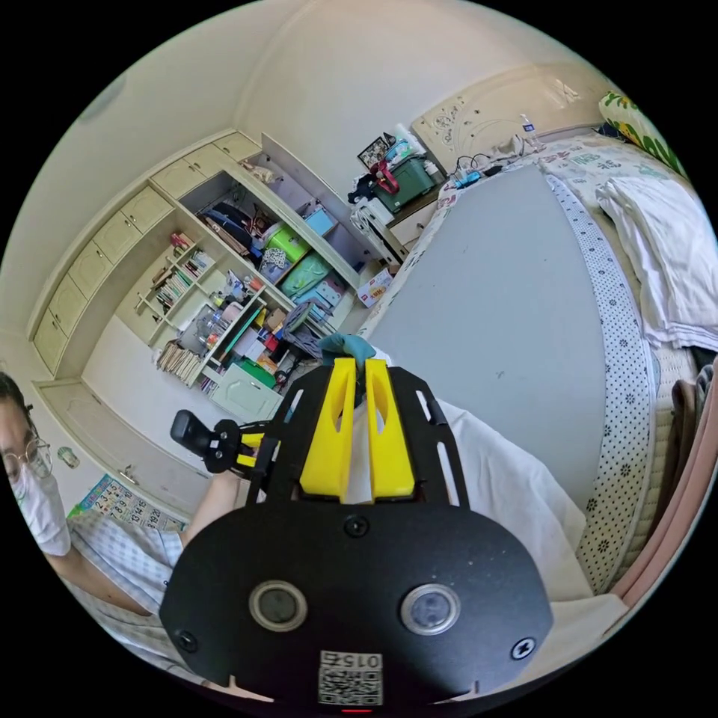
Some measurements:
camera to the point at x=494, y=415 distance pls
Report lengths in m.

It's 0.250 m away.

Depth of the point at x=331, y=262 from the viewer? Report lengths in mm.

Roughly 2686 mm from the viewpoint.

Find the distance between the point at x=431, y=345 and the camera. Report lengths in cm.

Around 43.3 cm.

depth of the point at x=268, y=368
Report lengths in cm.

The point at x=268, y=368 sits about 280.4 cm away.

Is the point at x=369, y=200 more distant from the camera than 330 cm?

no

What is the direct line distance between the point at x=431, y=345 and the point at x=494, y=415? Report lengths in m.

Just about 0.215 m.

